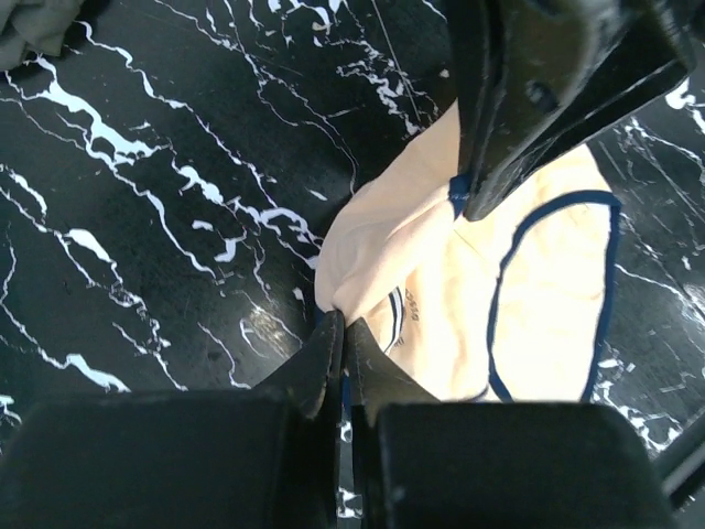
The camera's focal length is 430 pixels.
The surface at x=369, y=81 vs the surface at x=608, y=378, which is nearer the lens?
The surface at x=369, y=81
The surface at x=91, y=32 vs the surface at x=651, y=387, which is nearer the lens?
The surface at x=91, y=32
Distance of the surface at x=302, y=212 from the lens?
252 mm
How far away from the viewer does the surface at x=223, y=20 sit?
235 mm
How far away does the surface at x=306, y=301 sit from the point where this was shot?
259 mm
